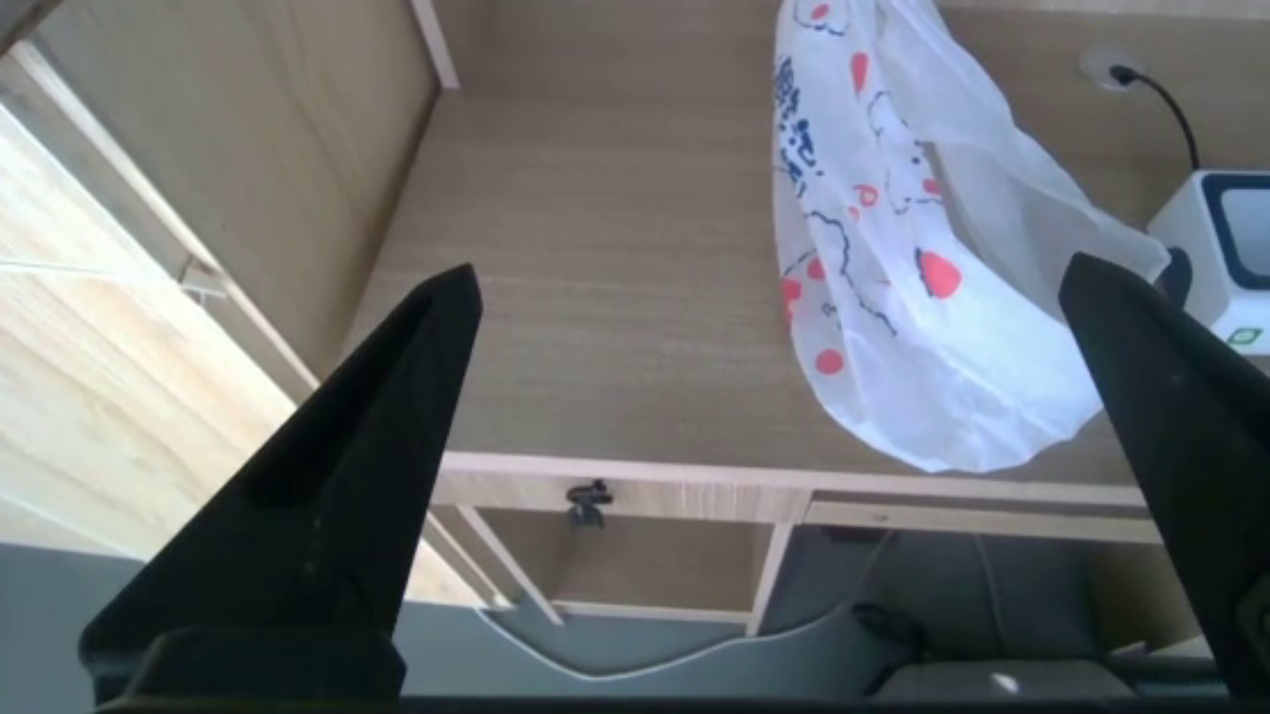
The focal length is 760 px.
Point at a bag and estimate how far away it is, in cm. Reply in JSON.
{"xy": [933, 338], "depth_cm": 42.1}
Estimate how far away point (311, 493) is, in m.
0.08
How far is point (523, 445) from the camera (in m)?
0.46
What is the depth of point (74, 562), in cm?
114.0
